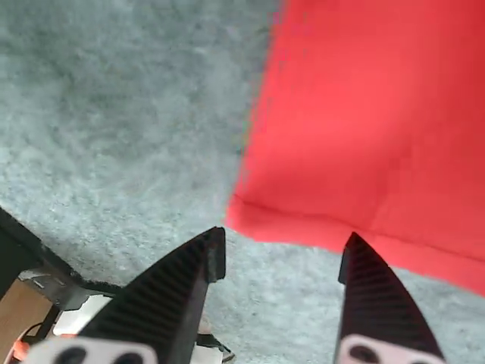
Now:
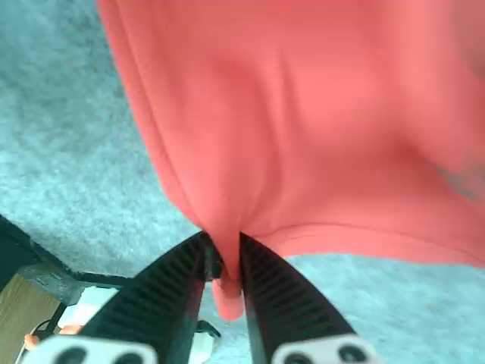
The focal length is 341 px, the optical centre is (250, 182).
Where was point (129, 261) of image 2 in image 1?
hidden
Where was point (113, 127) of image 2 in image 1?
[176, 134]
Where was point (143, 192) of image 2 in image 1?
[192, 206]
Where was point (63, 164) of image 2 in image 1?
[102, 168]
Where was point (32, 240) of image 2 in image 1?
[43, 244]
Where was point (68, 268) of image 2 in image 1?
[79, 276]
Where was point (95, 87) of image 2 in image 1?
[168, 88]
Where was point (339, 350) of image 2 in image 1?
on the gripper
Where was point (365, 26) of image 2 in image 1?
out of view
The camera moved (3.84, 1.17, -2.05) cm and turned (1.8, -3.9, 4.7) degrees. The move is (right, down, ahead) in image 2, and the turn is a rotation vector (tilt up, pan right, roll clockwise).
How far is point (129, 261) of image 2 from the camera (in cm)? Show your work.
In image 1: hidden, so can't triangulate
Estimated depth ≈ 20.9 cm
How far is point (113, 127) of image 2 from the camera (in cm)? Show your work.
In image 1: (176, 134)
Lens distortion: small
Corrected for the turn = (176, 134) rotated by (-1.8, 3.9, -4.7) degrees = (197, 151)
Parallax in x = 197 - 113 = 84 px
Pixels from centre = 197 - 250 = -53 px
Depth = (focal length · move right - pixels from centre · move ahead) / parallax = (341 · 3.84 - (-53) · (-2.05)) / 84 = (1309.44 - 108.65) / 84 = 1200.79 / 84 = 14.3 cm
